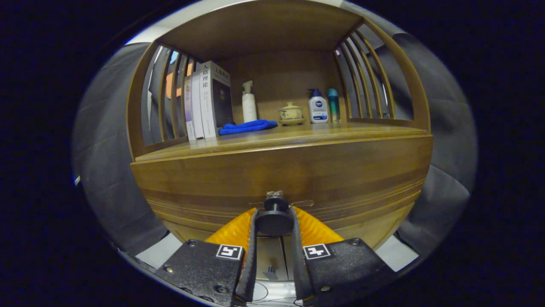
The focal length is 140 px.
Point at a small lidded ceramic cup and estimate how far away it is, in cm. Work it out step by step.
Location: (290, 113)
Edges: (278, 114), (303, 112)
Size in pixels = sqrt((303 - 278)^2 + (114 - 112)^2) = 25 px
Actual size: about 7.5 cm
Depth = focal length * actual size / size in pixels = 140 * 7.5 / 25 = 42.0 cm
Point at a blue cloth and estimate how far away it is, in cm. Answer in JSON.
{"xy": [249, 126], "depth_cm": 34.2}
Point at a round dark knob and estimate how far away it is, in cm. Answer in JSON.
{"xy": [275, 218], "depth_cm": 10.9}
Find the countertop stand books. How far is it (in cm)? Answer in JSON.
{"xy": [206, 102], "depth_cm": 30.8}
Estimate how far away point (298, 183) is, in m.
0.142
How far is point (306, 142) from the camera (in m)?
0.134
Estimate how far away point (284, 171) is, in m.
0.139
